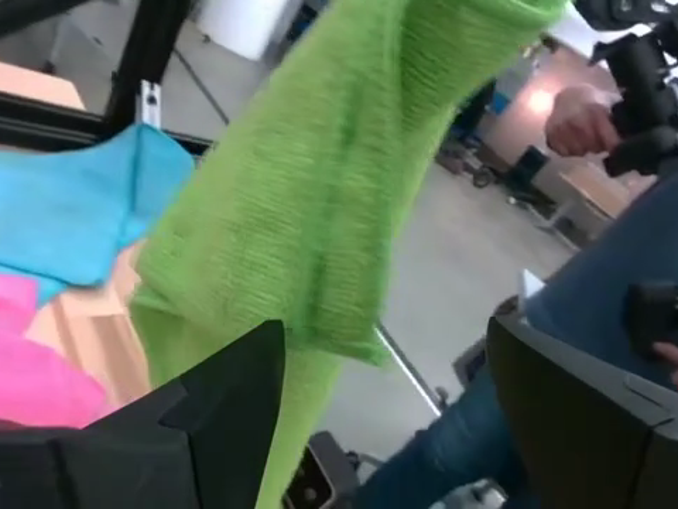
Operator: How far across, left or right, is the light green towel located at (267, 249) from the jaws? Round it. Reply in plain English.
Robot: Laterally, the light green towel located at (267, 249) lies away from the gripper tips by 3 cm left.
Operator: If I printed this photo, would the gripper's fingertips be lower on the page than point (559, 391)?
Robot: No.
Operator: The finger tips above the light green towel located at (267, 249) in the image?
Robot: No.
